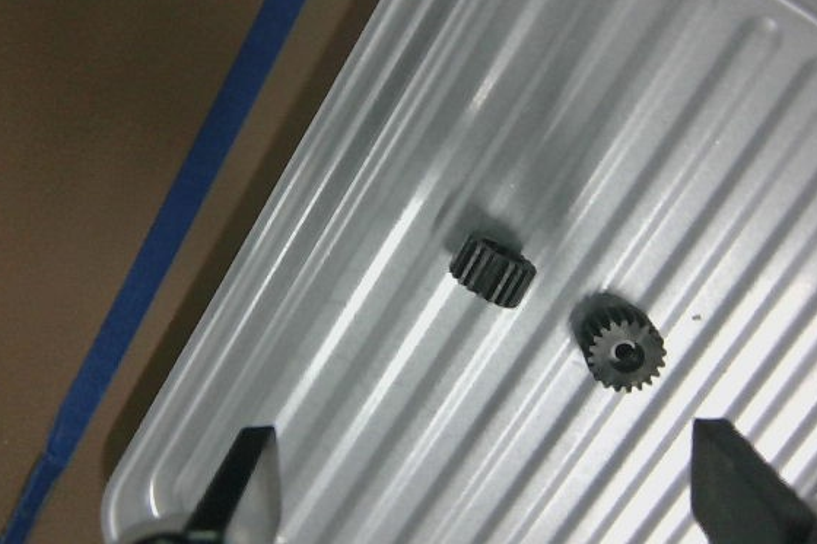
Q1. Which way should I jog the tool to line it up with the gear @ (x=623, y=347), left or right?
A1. right

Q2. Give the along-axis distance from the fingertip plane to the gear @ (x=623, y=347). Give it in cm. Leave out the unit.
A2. 3.0

